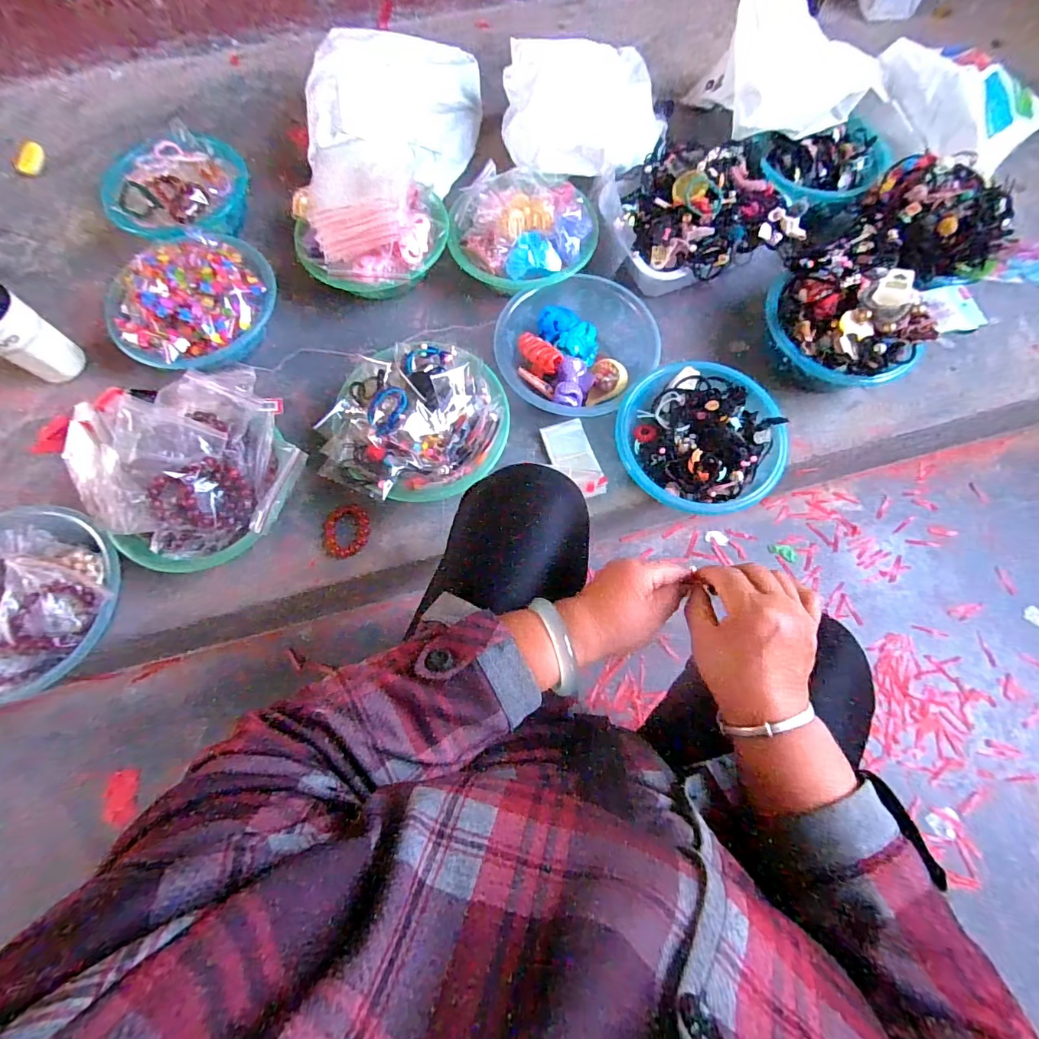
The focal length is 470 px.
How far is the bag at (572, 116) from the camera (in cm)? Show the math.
Edge pixels: (501, 124), (662, 124)
Actual size ≈ 27.9 cm
Size in the image = 662 - 501 = 161 px
Depth = focal length × actual size / size in the image = 470 × 27.9 / 161 = 81.4 cm
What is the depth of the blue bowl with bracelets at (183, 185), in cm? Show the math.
Edge pixels: (100, 185), (249, 185)
Actual size ≈ 25.2 cm
Size in the image = 249 - 100 = 149 px
Depth = focal length × actual size / size in the image = 470 × 25.2 / 149 = 79.5 cm
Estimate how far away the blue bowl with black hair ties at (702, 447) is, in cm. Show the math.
Edge pixels: (614, 437), (789, 437)
Actual size ≈ 25.2 cm
Size in the image = 789 - 614 = 175 px
Depth = focal length × actual size / size in the image = 470 × 25.2 / 175 = 67.7 cm
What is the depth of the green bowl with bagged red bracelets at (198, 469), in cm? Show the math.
Edge pixels: (61, 457), (306, 457)
Actual size ≈ 31.1 cm
Size in the image = 306 - 61 = 245 px
Depth = focal length × actual size / size in the image = 470 × 31.1 / 245 = 59.7 cm
